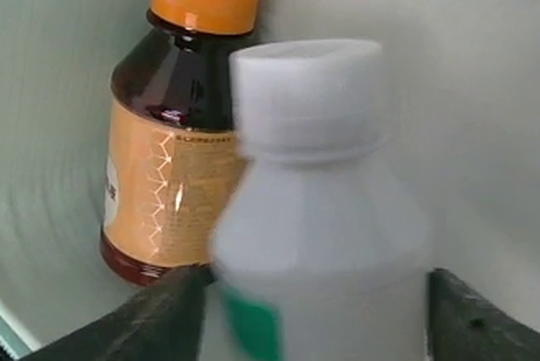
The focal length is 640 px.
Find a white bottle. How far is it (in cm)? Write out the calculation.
Location: (323, 239)
Edges: (221, 291), (425, 281)
Apparent size = sqrt((425 - 221)**2 + (291 - 281)**2) = 204 px
True size ~ 4.4 cm
Distance from the camera = focal length * true size / apparent size = 640 * 4.4 / 204 = 13.8 cm
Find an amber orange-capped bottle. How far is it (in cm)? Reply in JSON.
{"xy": [173, 168], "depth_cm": 17.9}
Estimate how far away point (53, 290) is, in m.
0.197
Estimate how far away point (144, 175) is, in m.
0.182
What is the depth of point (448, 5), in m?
0.162
